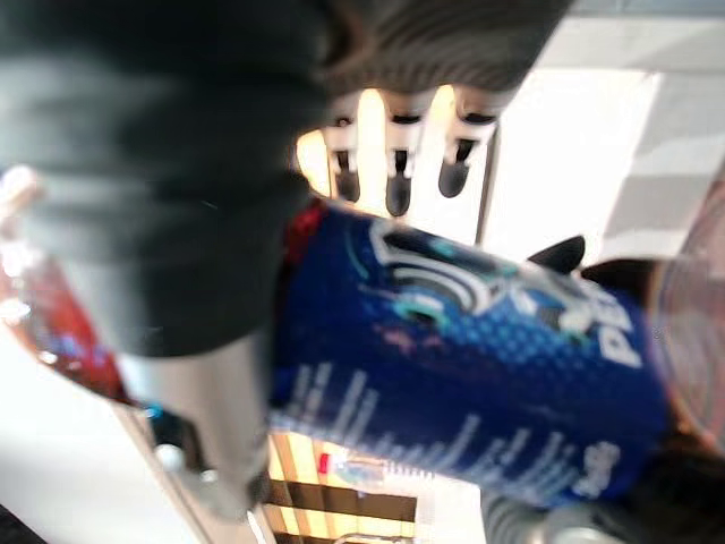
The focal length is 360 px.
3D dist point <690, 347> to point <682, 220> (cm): 16.8
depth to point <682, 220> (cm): 20.4
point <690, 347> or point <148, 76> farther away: point <690, 347>
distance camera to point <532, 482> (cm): 8.3
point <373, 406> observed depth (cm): 8.2
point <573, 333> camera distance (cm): 8.6
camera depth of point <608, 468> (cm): 8.2
